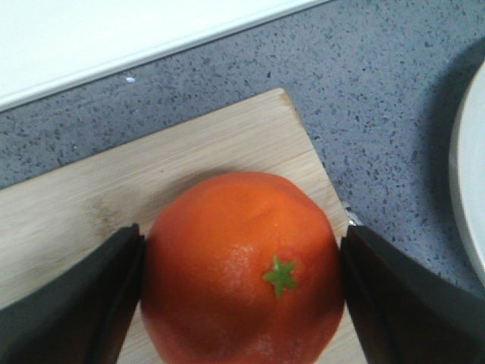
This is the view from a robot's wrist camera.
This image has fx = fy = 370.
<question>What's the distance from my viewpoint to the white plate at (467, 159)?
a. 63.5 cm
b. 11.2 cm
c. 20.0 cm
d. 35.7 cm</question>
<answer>c</answer>
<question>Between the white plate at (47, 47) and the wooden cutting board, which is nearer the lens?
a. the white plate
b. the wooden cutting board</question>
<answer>b</answer>
